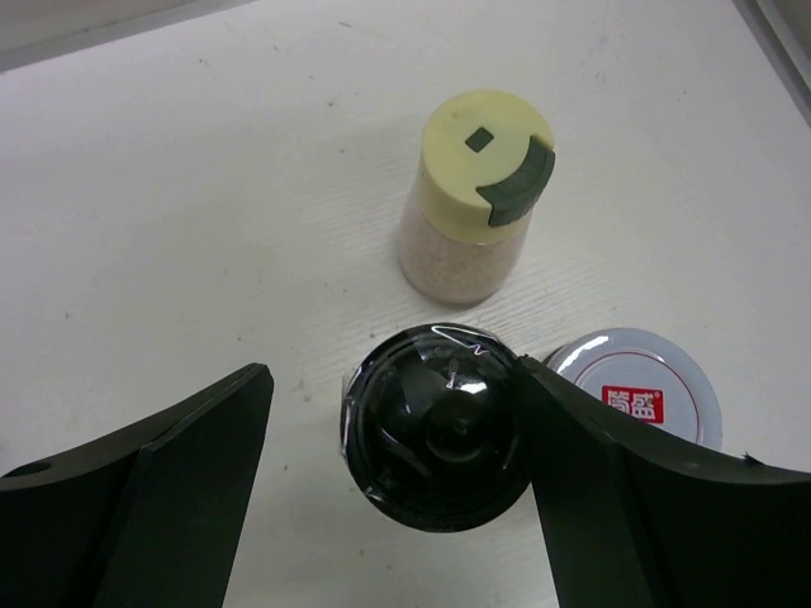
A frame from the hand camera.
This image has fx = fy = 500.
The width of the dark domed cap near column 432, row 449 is 51mm.
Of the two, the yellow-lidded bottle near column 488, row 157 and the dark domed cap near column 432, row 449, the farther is the yellow-lidded bottle.
